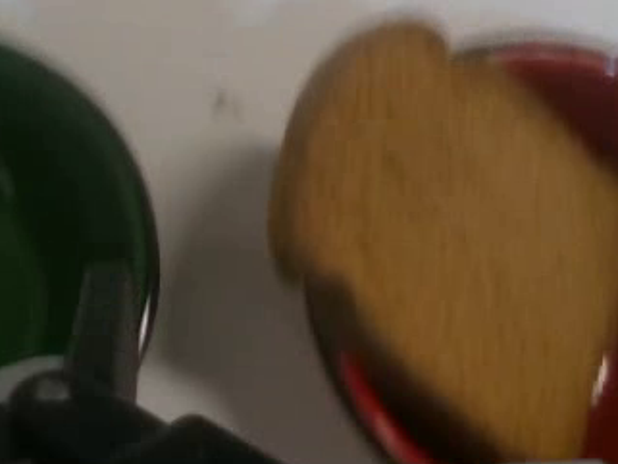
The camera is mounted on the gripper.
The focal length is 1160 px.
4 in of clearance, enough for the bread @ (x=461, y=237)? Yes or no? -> No.
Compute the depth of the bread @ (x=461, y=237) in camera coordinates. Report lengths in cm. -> Around 34.9 cm.
